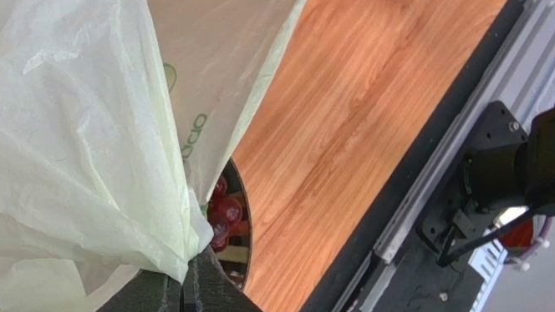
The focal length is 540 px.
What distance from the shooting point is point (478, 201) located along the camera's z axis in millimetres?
585

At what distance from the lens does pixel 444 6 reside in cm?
64.3

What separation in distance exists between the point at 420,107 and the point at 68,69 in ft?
1.695

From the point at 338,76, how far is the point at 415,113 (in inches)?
4.02

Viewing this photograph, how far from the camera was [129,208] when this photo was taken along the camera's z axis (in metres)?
0.114

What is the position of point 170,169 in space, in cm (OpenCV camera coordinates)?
(-2.3, 0.3, 11.6)

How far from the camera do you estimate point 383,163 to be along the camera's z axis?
1.813 ft

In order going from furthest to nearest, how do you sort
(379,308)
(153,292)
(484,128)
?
(484,128) > (379,308) > (153,292)

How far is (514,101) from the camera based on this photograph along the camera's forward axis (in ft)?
2.213

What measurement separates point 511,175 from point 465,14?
0.694 ft

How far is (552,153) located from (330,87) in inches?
7.64

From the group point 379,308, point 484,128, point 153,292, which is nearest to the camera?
point 153,292

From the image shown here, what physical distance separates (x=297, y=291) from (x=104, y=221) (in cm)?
37.9

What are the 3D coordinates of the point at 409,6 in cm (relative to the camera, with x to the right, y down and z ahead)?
(13.6, -15.9, 61.2)

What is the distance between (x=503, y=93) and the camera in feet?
2.194

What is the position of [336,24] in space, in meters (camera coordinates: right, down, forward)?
(0.055, -0.128, 0.550)

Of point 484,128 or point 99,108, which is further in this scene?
point 484,128

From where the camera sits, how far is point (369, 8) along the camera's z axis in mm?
579

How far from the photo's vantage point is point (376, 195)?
21.27 inches

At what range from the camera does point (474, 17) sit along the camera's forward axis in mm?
668

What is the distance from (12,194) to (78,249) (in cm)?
2.0

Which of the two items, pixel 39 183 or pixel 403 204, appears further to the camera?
pixel 403 204

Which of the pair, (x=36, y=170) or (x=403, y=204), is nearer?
(x=36, y=170)
